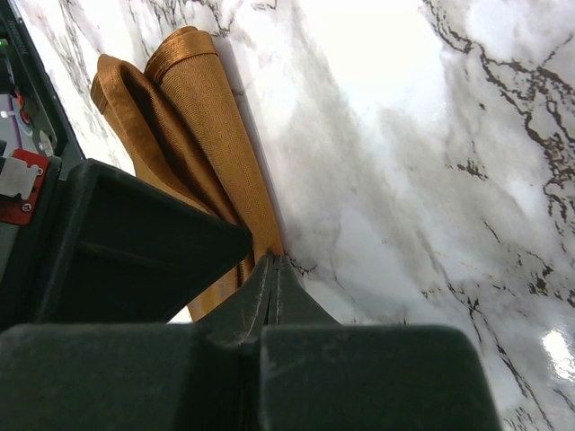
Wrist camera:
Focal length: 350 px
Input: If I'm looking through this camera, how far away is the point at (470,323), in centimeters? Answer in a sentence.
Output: The range from the camera to the point at (470,323) is 10.8 cm.
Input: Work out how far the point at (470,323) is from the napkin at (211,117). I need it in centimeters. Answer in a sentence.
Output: Going straight from the point at (470,323) to the napkin at (211,117) covers 12.1 cm.
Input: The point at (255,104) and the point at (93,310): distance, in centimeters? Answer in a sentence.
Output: The distance of the point at (255,104) from the point at (93,310) is about 9.3 cm.
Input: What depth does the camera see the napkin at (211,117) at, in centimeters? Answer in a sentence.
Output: From the look of it, the napkin at (211,117) is 14.6 cm from the camera.
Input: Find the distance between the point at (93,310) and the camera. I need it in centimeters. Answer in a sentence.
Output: The camera sees the point at (93,310) at a depth of 10.9 cm.
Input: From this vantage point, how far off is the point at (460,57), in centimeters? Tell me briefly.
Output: The point at (460,57) is at a depth of 8.6 cm.
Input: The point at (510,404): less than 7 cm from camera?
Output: nope
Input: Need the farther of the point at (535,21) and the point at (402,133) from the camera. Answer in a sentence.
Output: Of the pair the point at (535,21) and the point at (402,133), the one farther out is the point at (402,133).
